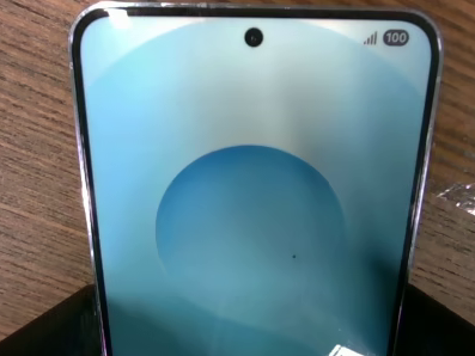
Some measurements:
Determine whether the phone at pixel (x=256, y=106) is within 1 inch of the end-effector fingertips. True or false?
False.
